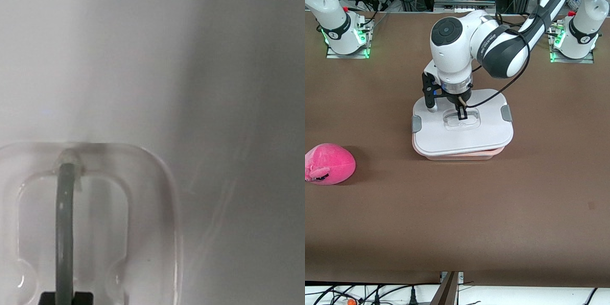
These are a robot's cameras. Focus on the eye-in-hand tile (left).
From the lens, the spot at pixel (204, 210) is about 21.2 centimeters away.
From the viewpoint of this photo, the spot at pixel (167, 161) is 20.4 centimeters away.
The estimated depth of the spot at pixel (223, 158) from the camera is 21.0 centimeters.
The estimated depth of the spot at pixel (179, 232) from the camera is 21.1 centimeters.
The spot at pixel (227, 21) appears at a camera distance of 19.8 centimeters.
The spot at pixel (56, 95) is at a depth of 18.7 centimeters.
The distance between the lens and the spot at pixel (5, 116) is 18.5 centimeters.
